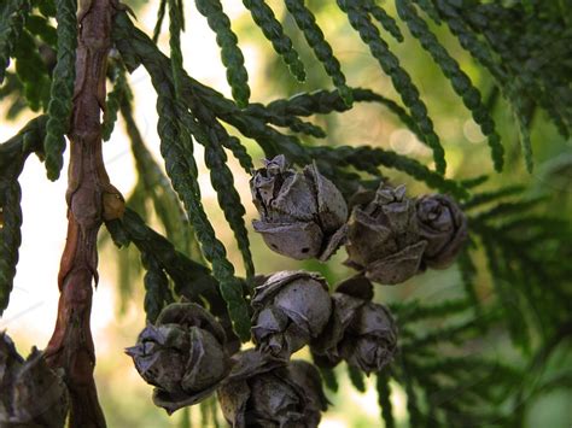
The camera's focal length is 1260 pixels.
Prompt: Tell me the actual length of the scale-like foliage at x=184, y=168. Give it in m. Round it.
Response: Roughly 0.03 meters

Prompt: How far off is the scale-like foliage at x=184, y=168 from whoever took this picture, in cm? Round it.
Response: Roughly 12 centimeters

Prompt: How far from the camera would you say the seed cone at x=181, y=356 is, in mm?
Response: Roughly 110 millimeters

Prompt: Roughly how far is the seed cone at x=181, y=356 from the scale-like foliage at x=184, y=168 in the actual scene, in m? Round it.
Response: Roughly 0.02 meters

